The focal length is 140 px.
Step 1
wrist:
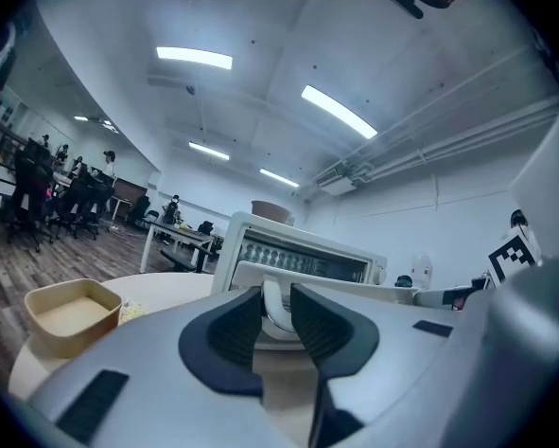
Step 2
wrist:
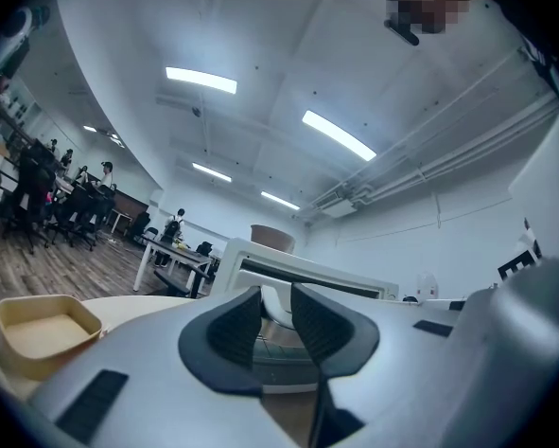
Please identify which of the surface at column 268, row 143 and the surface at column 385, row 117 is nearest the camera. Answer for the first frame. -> Pretty sure it's the surface at column 385, row 117.
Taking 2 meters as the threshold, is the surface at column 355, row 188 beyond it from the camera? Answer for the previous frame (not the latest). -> yes
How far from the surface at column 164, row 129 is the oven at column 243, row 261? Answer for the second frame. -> It comes to 4.51 meters.
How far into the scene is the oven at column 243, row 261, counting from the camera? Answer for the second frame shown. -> About 0.21 meters from the camera.
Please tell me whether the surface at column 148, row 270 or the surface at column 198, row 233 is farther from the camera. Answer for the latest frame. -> It's the surface at column 198, row 233.
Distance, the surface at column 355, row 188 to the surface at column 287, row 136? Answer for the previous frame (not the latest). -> The distance is about 2.20 meters.
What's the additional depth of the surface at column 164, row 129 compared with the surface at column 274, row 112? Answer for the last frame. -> About 0.38 meters.
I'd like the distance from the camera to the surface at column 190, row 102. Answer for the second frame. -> I'd say 1.99 meters.
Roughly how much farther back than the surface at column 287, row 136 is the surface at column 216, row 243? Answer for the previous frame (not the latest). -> Roughly 0.95 meters.
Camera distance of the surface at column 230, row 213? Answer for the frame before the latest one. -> Around 4.40 meters.
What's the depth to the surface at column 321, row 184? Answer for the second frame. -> Somewhere near 3.65 meters.
